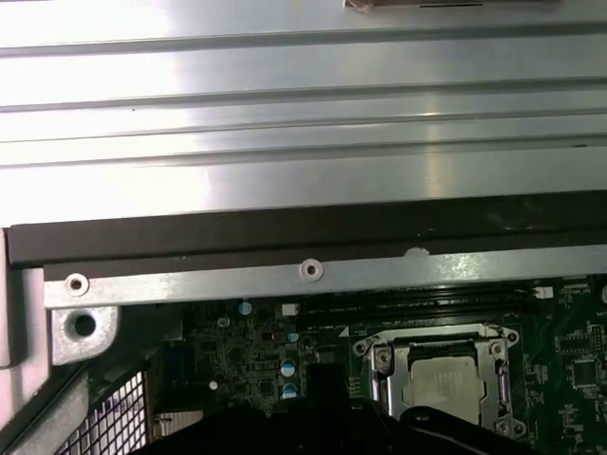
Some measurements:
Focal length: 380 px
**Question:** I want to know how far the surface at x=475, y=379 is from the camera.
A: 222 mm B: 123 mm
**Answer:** A

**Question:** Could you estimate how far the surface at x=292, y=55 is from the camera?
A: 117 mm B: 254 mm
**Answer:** B

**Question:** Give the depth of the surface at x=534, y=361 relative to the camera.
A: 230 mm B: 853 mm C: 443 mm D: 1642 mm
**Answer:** A

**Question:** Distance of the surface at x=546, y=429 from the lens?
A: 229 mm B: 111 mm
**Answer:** A

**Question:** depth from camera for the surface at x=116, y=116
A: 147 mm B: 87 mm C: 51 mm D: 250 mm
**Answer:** D

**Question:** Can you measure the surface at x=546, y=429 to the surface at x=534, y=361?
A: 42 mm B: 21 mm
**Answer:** A

